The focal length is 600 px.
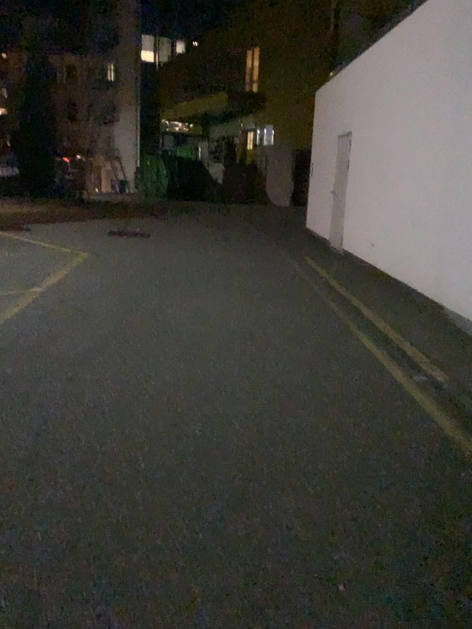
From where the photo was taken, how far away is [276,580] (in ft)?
7.13

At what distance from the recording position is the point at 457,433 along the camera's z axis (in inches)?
143

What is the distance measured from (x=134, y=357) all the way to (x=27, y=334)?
3.30 feet

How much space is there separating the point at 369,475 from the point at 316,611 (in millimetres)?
1054

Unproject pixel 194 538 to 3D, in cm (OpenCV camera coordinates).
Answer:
(-16, 88, 238)

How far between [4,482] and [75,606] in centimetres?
91

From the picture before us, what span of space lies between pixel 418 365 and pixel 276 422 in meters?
1.68

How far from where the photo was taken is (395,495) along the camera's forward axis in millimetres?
2831

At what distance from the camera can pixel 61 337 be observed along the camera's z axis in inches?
192

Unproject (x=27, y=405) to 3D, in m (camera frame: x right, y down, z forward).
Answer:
(-1.24, 0.54, 3.54)

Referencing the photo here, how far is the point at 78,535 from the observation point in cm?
235

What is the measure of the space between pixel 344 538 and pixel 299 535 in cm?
18

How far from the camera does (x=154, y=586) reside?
2.10 meters

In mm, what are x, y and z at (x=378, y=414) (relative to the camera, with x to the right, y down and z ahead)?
(898, 629, 3814)

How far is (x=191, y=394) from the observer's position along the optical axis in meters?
3.92

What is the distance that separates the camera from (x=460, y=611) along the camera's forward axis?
6.85 feet

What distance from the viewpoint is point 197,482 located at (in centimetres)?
281
